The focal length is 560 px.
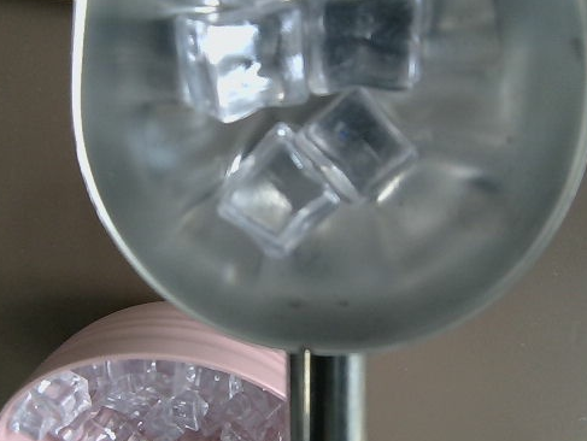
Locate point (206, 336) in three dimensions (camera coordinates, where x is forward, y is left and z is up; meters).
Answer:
(0.282, 0.044, -0.059)

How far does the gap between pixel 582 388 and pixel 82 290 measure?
35.5 cm

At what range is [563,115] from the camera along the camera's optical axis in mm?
205

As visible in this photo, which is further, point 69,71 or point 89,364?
point 69,71

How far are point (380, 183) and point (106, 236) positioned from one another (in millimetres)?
253

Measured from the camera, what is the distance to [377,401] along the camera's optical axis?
1.349 feet

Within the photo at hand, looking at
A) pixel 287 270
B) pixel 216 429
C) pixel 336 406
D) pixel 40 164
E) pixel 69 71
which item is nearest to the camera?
pixel 336 406

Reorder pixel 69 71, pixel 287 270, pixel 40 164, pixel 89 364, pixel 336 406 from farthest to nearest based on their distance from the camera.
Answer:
pixel 40 164 → pixel 69 71 → pixel 89 364 → pixel 287 270 → pixel 336 406

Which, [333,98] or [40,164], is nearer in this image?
[333,98]

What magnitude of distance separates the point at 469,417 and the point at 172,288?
360 mm

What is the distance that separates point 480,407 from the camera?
414 mm

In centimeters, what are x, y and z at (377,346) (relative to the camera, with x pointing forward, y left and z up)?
(11.7, -1.8, -2.6)

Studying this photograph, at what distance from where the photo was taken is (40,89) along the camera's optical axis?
29.6 centimetres

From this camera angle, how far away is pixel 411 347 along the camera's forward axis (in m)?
0.385

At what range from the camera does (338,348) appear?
103 mm

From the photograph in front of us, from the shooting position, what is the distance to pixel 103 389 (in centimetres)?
30.9

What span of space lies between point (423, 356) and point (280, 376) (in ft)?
0.471

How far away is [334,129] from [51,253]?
0.905ft

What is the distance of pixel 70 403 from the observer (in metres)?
0.294

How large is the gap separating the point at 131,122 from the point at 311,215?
4.6 centimetres

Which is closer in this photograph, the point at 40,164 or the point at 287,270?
the point at 287,270

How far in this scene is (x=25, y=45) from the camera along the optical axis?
0.932 ft

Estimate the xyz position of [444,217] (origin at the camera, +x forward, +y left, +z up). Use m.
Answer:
(0.135, -0.036, 0.001)
